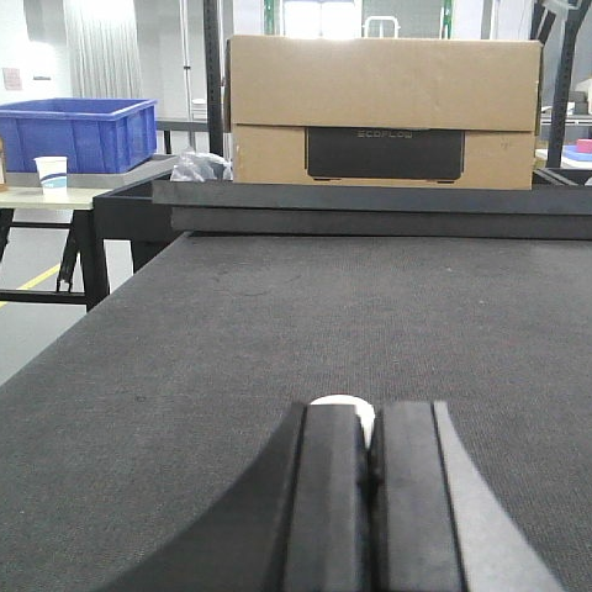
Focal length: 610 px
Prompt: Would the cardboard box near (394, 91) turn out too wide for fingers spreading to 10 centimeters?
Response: Yep.

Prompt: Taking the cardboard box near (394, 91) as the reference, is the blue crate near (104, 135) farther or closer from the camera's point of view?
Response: Farther.

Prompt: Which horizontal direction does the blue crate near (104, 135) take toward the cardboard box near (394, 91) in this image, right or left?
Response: Right.

